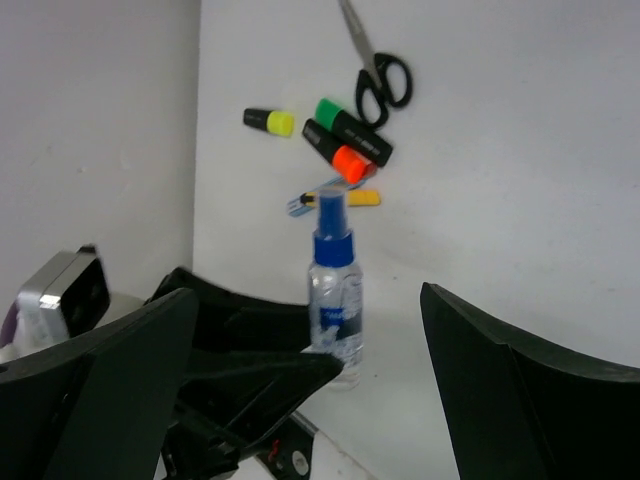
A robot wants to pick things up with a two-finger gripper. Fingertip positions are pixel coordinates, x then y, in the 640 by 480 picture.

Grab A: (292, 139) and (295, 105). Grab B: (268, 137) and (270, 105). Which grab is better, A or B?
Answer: B

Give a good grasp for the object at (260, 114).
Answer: [[265, 139], [270, 102]]

